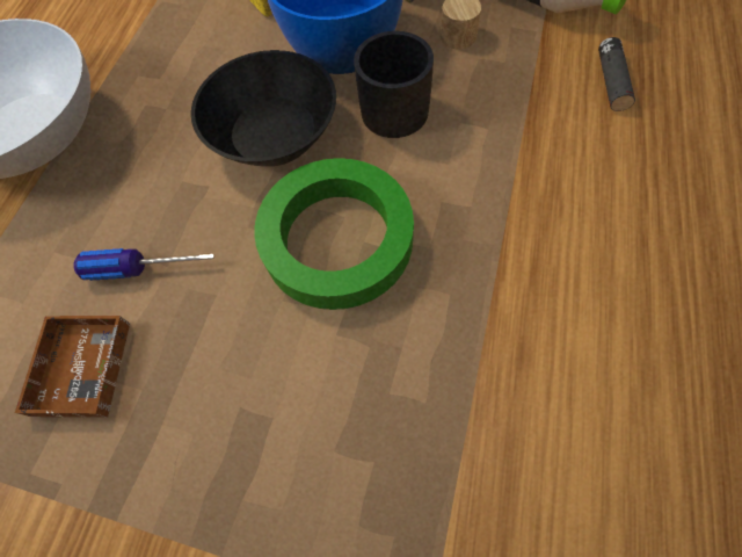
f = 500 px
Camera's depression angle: 65 degrees
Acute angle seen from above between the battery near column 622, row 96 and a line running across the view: 87 degrees
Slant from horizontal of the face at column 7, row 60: 54 degrees
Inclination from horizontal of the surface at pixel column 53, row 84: 39 degrees
